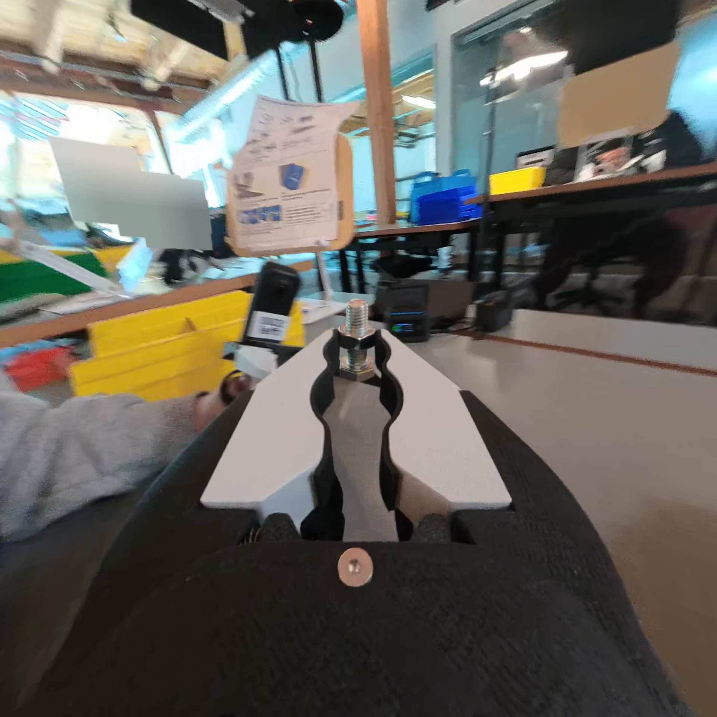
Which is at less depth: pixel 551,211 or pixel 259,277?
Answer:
pixel 259,277
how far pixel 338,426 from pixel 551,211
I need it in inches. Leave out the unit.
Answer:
63.4
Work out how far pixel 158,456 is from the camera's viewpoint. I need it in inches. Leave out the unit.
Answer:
11.5
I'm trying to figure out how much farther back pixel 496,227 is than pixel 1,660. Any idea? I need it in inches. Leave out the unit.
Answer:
65.7
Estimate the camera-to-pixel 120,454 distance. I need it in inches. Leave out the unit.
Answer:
11.0
